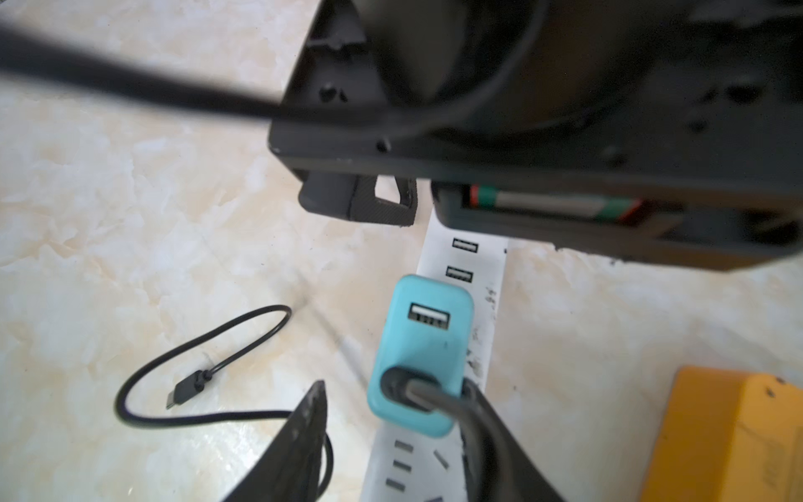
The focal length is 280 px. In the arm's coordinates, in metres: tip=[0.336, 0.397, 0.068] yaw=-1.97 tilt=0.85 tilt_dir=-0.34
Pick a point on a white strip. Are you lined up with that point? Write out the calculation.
White strip: at (433, 480)
Where the gripper would land, going straight down: (399, 388)
Error right in the picture ≈ 0.014 m
Error up in the picture ≈ -0.028 m
Picture right, in the arm's axes = (cos(yaw), sin(yaw)) = (cos(-1.97), sin(-1.97)) = (-0.389, -0.921)
Picture up, in the arm's axes = (-sin(yaw), cos(yaw)) = (0.921, -0.389)
Move = error right × picture right + error up × picture up = 0.014 × (-0.389, -0.921) + (-0.028) × (0.921, -0.389) = (-0.031, -0.002) m
Goal = tip + move = (0.336, 0.397) + (-0.031, -0.002) = (0.305, 0.395) m
Distance to move = √((-0.031)² + (-0.002)²) = 0.031 m
Lined up (within 0.02 m)? 0.031 ≥ 0.02, so no
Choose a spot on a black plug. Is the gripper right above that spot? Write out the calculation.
Black plug: at (188, 389)
Where the gripper would land, going straight down: (399, 388)
Error right in the picture ≈ -0.112 m
Error up in the picture ≈ -0.003 m
Picture right, in the arm's axes = (cos(yaw), sin(yaw)) = (cos(-1.97), sin(-1.97)) = (-0.389, -0.921)
Picture up, in the arm's axes = (-sin(yaw), cos(yaw)) = (0.921, -0.389)
Move = error right × picture right + error up × picture up = -0.112 × (-0.389, -0.921) + (-0.003) × (0.921, -0.389) = (0.041, 0.104) m
Goal = tip + move = (0.336, 0.397) + (0.041, 0.104) = (0.377, 0.501) m
Distance to move = √(0.041² + 0.104²) = 0.112 m
Lined up (within 0.02 m)? 0.112 ≥ 0.02, so no
